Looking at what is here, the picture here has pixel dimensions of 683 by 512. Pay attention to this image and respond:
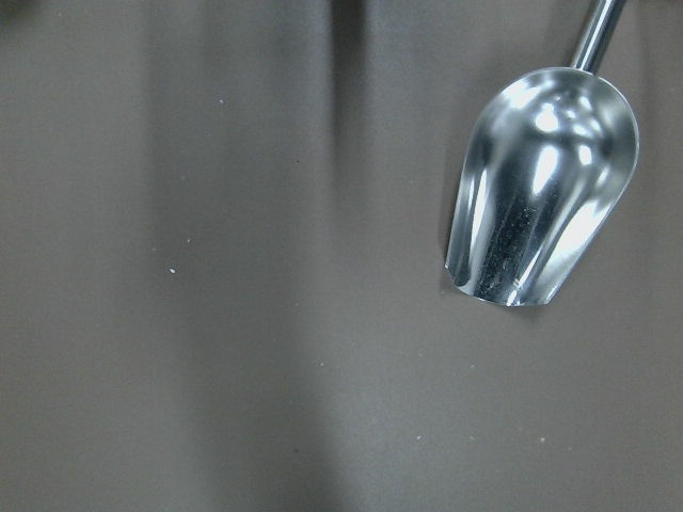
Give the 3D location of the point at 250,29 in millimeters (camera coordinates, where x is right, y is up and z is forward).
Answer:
(-61, 150, 327)

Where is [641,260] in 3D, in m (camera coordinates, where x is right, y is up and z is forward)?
(0.200, -0.004, 0.330)

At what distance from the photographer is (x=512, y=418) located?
334 millimetres

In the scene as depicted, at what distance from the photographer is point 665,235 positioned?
0.33 metres

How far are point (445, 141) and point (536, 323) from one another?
0.449ft

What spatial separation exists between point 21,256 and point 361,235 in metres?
0.23

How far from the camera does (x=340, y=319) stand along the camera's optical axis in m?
0.33

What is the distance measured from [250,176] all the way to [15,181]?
15.9 cm

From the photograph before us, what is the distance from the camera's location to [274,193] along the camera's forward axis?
331 millimetres

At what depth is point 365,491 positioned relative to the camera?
336 millimetres

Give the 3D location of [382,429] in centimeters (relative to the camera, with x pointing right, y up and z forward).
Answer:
(2.7, -11.9, 33.5)

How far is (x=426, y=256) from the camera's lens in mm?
331

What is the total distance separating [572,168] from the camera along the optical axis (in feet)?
0.99

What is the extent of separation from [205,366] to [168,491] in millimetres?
90

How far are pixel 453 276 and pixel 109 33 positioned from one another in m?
0.28

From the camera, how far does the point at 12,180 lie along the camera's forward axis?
332 mm

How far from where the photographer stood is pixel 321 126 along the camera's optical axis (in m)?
0.33

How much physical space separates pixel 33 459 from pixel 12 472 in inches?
0.71
